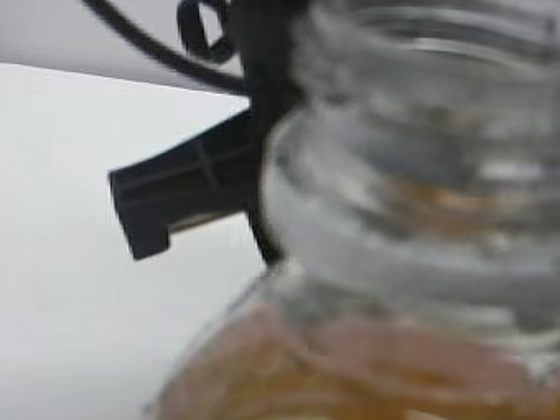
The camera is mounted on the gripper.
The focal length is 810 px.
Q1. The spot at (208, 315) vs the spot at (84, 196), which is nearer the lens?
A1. That's the spot at (208, 315).

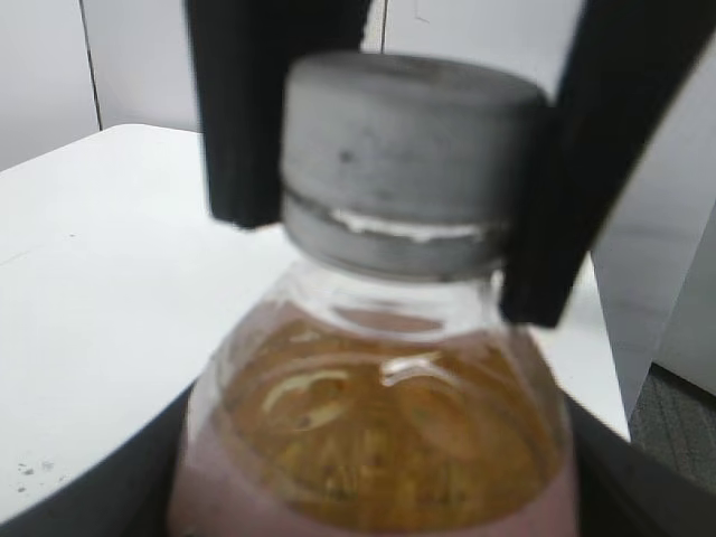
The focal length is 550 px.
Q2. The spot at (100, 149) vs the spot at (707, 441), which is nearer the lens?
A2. That's the spot at (100, 149).

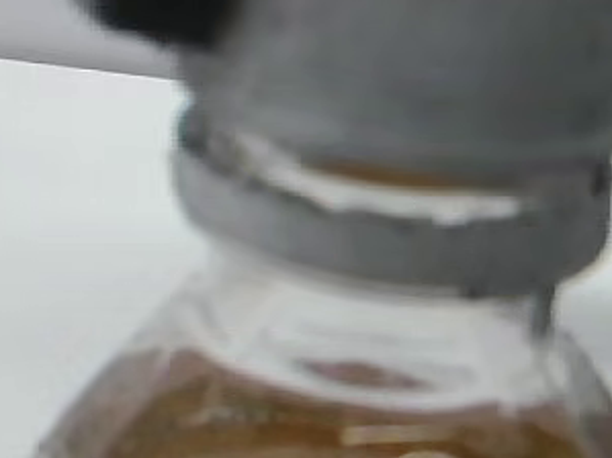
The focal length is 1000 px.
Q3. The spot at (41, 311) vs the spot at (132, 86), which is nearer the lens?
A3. That's the spot at (41, 311).

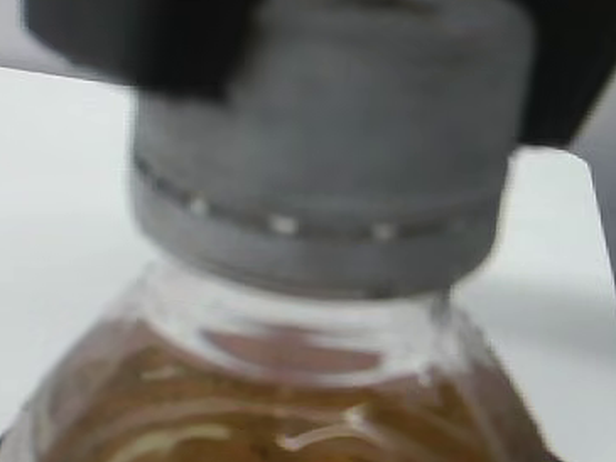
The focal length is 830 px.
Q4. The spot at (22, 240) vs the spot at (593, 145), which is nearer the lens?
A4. That's the spot at (22, 240).

